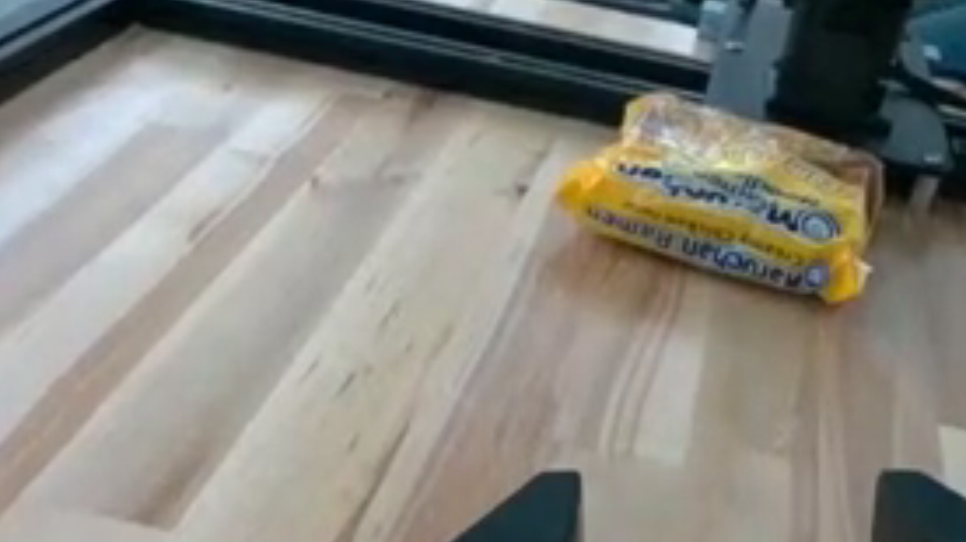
Any idea how wide the yellow Maruchan noodle packet is? (Unit: cm) Answer in JSON. -> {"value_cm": 11.7}
Estimate how far from the lens the yellow Maruchan noodle packet is. (Unit: cm) Answer in JSON. -> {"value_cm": 46.1}
